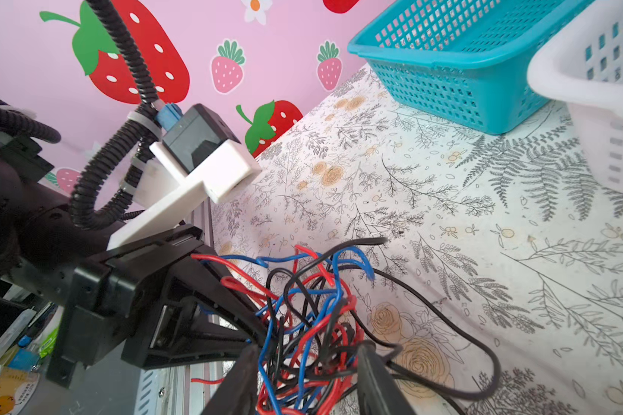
Prompt: Is the strip of image to the left of the white basket located at (600, 67) narrower than the strip to its right?
Response: no

Prompt: Suppose the teal basket located at (451, 64) gets nudged to the right in the picture; would it end up more centred?
Response: no

Prompt: If the camera had to face the teal basket located at (451, 64) squarely, which way would it rotate, left or right?
Response: right

Prompt: If the white basket located at (600, 67) slid sideways at a constant speed, which way, right or left, would get it out of the photo later?
Response: left

